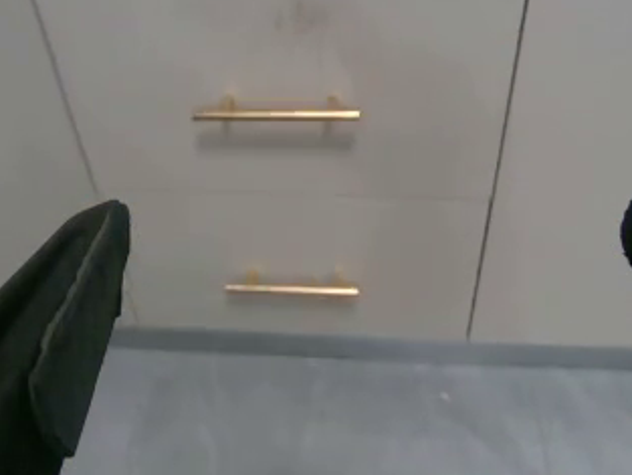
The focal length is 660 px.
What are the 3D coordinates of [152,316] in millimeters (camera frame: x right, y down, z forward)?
(-207, 100, 850)

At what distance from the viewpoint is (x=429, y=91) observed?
23.47 inches

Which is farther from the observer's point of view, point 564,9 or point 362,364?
point 362,364

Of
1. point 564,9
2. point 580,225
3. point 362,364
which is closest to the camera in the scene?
point 564,9

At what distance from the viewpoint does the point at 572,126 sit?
0.613m

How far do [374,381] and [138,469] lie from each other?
32.6cm

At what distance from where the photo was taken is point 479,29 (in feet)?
1.807

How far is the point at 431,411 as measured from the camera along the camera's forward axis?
87.4 cm

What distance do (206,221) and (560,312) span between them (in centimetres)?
43.8

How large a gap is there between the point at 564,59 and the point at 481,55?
72mm

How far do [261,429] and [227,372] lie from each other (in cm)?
10.3

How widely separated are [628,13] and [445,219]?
0.868 ft

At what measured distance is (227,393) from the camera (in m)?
0.909

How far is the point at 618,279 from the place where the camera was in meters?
0.756

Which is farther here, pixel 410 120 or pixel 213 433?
pixel 213 433

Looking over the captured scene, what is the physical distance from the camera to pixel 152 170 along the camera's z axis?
2.223 feet

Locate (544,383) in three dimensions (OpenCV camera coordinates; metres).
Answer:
(0.312, 0.199, 0.897)

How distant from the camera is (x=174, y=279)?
0.797 meters

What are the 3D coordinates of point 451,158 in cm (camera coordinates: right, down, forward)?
(13.3, -7.7, 64.6)

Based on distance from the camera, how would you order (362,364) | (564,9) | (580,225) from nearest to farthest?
(564,9)
(580,225)
(362,364)

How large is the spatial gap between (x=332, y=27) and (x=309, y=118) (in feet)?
0.274

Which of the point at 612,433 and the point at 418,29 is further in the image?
the point at 612,433

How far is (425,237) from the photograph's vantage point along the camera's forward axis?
72.4cm
